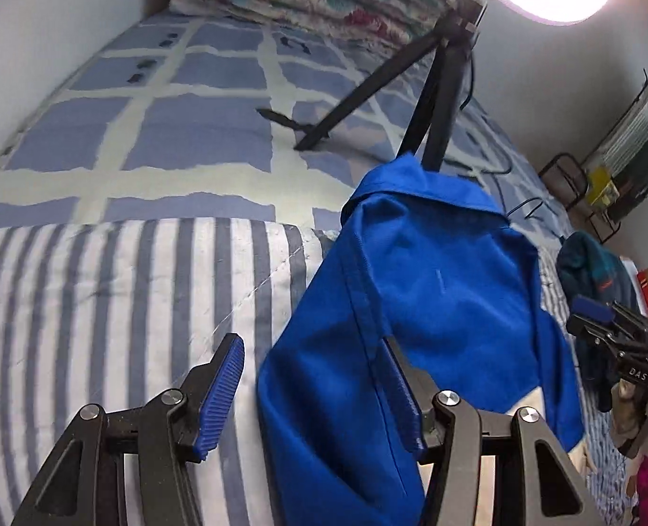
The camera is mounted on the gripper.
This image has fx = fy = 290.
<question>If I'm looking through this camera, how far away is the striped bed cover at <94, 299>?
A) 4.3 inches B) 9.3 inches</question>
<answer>A</answer>
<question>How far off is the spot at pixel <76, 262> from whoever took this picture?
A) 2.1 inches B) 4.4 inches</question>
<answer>B</answer>
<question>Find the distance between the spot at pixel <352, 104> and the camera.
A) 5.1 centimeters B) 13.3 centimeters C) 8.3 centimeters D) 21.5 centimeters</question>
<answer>D</answer>
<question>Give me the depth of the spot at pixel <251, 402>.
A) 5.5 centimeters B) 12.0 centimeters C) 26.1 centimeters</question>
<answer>B</answer>
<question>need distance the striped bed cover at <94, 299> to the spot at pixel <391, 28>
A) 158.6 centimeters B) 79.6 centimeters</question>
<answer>B</answer>
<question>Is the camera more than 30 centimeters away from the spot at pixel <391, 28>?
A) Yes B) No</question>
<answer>A</answer>
